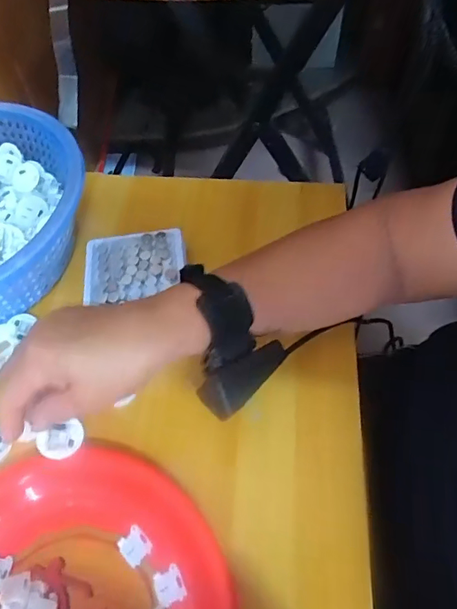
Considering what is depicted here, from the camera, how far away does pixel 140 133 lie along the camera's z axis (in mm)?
1319

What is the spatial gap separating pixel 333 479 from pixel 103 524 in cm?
18.2

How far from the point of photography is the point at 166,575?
1.142 ft

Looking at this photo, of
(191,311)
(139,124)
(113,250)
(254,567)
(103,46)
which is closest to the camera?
(191,311)

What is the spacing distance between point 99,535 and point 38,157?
392mm

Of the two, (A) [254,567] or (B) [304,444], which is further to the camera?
(B) [304,444]

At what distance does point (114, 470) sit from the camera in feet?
1.237

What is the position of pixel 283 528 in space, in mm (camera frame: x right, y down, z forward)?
(40, 166, 375)

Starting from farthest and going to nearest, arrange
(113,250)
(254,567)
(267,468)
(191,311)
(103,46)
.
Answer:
(103,46), (113,250), (267,468), (254,567), (191,311)

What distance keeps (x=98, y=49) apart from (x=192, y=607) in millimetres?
1236

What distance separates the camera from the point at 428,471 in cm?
37.8

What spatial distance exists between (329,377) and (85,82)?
1.145 metres

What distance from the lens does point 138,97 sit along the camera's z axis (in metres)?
1.272

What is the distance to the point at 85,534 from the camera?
36.3 cm

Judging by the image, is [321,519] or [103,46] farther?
[103,46]

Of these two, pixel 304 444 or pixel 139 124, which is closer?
pixel 304 444

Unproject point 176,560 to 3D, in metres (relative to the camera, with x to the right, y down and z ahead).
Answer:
(-0.039, 0.180, 0.353)

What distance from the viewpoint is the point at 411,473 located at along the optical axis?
38.4 cm

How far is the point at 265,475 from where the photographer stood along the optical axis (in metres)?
0.391

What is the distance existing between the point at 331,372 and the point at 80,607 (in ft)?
0.830

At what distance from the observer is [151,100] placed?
4.202ft

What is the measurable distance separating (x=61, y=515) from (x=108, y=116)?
3.839 feet

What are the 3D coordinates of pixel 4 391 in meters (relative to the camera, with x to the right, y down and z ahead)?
(-0.146, 0.055, 0.303)
